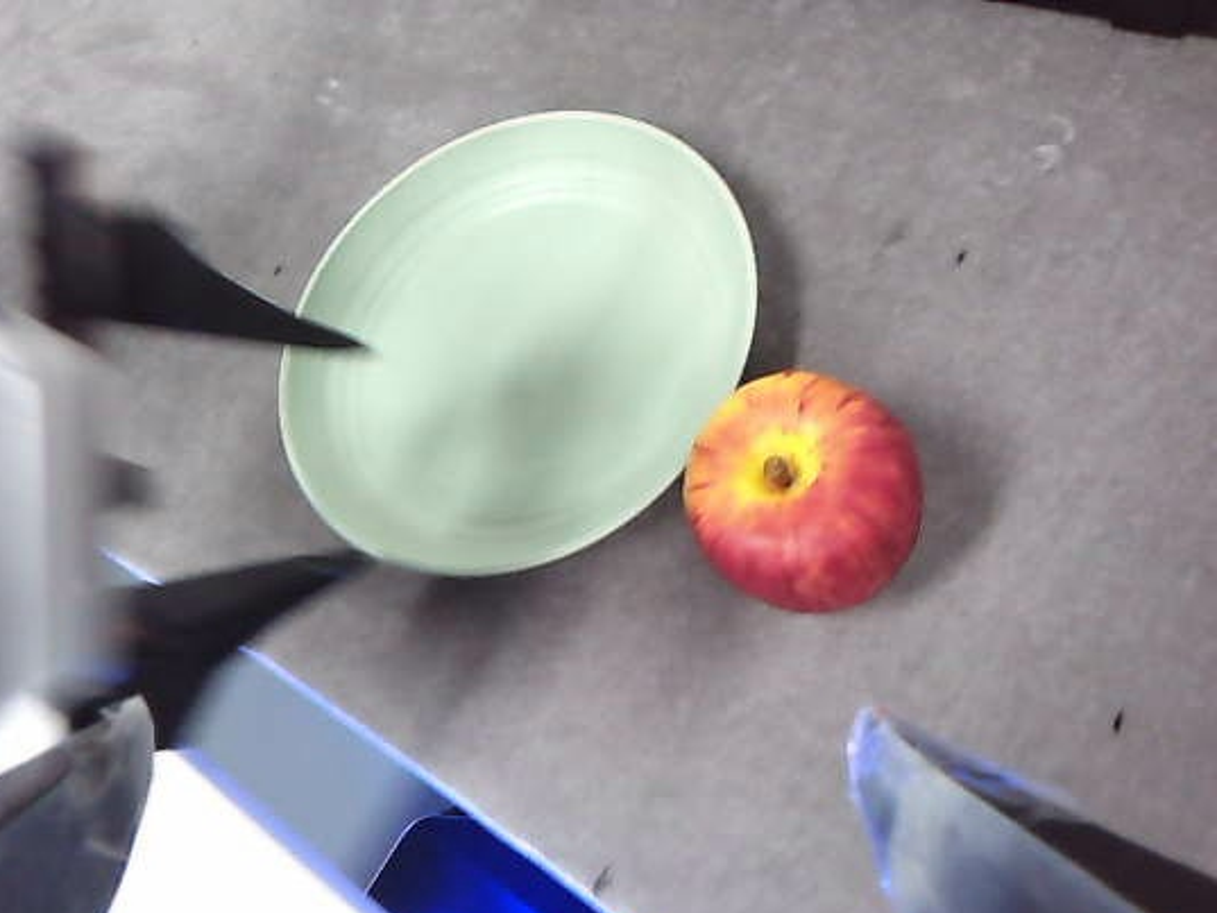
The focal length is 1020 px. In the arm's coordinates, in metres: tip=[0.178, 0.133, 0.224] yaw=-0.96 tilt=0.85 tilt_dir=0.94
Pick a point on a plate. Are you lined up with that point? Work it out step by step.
Plate: at (526, 343)
Spot straight below the gripper: (745, 892)
Offset right in the picture ≈ -0.069 m
Offset up in the picture ≈ 0.217 m
Picture right, in the arm's axes = (cos(yaw), sin(yaw)) = (cos(-0.96), sin(-0.96)) = (0.574, -0.819)
Picture up, in the arm's axes = (-sin(yaw), cos(yaw)) = (0.819, 0.574)
Move = offset right · picture right + offset up · picture up = -0.069 · (0.574, -0.819) + 0.217 · (0.819, 0.574) = (0.138, 0.181) m
Target = tip + move = (0.178, 0.133) + (0.138, 0.181) = (0.316, 0.314) m
Distance to move = √(0.138² + 0.181²) = 0.228 m
Lined up (within 0.02 m)? 0.228 ≥ 0.02, so no
